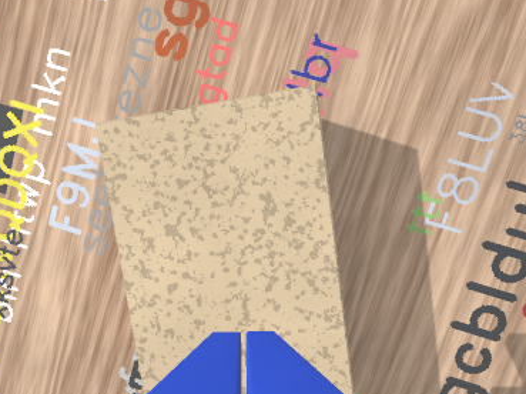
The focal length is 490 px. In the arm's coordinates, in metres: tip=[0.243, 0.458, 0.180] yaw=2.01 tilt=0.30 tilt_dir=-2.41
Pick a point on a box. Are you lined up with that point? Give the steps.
Box: at (227, 231)
Going straight down, the gripper lands at: (264, 262)
Gap right in the image ≈ -0.015 m
Gap up in the image ≈ 0.013 m
Image right, in the arm's axes = (cos(yaw), sin(yaw)) = (cos(2.01), sin(2.01)) = (-0.425, 0.905)
Image up, in the arm's axes = (-sin(yaw), cos(yaw)) = (-0.905, -0.425)
Move = gap right · image right + gap up · image up = -0.015 · (-0.425, 0.905) + 0.013 · (-0.905, -0.425) = (-0.005, -0.019) m
New position = tip + move = (0.243, 0.458) + (-0.005, -0.019) = (0.238, 0.439) m
Length of the move = √((-0.005)² + (-0.019)²) = 0.01965 m
Lined up (within 0.02 m)? 0.01965 < 0.02, so yes
